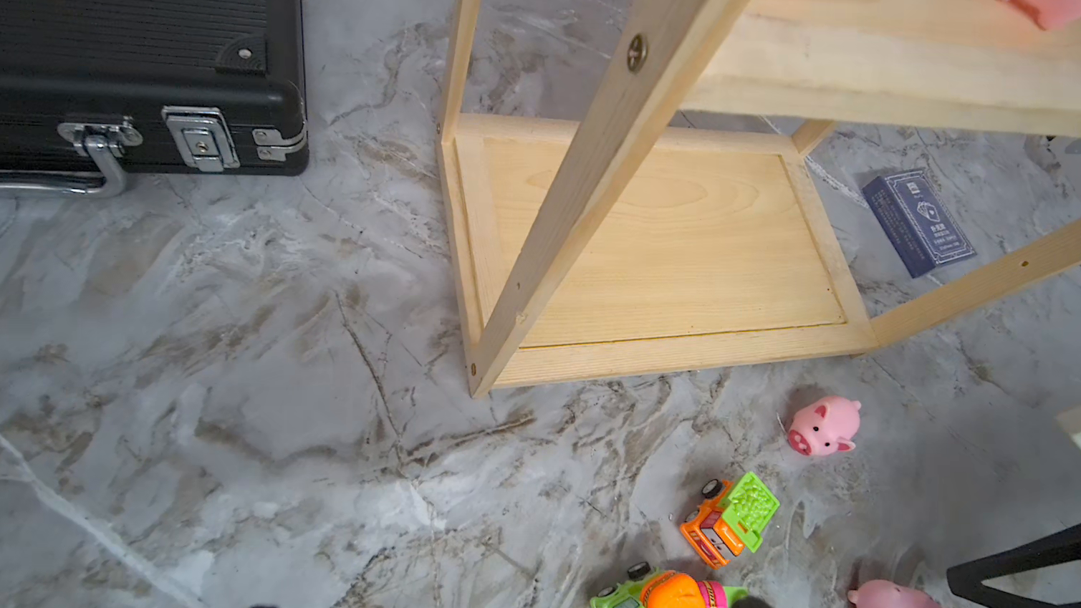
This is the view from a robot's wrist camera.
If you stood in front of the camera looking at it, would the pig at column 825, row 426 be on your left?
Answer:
Yes
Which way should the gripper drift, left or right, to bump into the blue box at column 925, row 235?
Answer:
Right
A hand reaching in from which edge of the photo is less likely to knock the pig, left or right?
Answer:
Left
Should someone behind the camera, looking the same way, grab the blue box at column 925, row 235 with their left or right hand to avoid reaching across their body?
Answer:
Right
